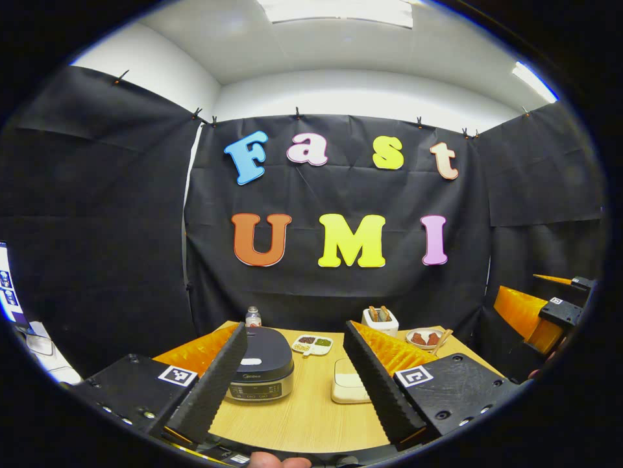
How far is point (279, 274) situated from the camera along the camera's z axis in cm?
100.1

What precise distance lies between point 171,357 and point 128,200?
974 millimetres

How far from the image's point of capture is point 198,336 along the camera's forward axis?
3.254 ft

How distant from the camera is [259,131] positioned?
1069 millimetres

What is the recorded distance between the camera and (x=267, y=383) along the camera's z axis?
0.316 meters

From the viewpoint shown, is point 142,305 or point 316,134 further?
point 316,134

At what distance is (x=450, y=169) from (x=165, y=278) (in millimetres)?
1698

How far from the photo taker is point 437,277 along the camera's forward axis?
898 mm

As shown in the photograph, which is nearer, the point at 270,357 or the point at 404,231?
the point at 270,357

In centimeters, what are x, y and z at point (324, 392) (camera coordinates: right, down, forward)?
(4.2, 49.6, 41.3)

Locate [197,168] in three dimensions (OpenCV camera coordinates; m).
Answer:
(-0.665, -0.440, 1.031)

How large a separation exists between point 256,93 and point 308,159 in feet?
3.412

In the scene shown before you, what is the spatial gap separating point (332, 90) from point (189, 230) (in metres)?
1.516

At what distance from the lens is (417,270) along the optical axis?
93.1 cm

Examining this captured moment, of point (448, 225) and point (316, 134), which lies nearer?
point (448, 225)

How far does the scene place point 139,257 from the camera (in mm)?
711

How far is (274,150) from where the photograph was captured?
107.9cm

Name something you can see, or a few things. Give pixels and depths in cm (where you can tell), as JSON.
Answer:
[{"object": "dark rice cooker", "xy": [262, 369], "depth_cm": 31.5}, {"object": "wooden table", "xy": [304, 416]}, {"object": "rice box", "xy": [347, 385]}, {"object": "small bottle", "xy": [253, 316], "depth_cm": 70.7}, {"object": "divided sauce dish", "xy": [311, 344], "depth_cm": 71.5}]
